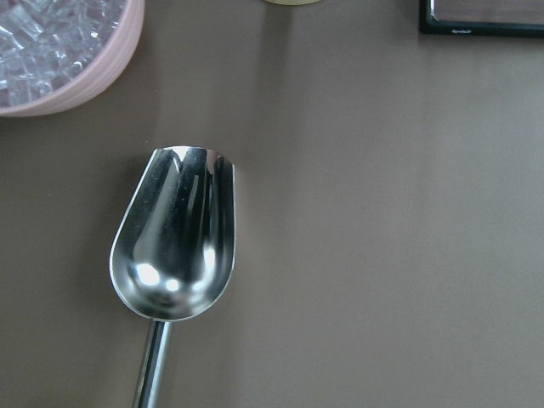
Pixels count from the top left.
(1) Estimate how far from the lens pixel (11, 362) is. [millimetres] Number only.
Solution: 352
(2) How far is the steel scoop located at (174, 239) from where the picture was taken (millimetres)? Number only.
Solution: 326
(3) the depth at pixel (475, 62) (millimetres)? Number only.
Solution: 352
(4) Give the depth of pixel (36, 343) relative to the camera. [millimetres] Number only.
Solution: 352
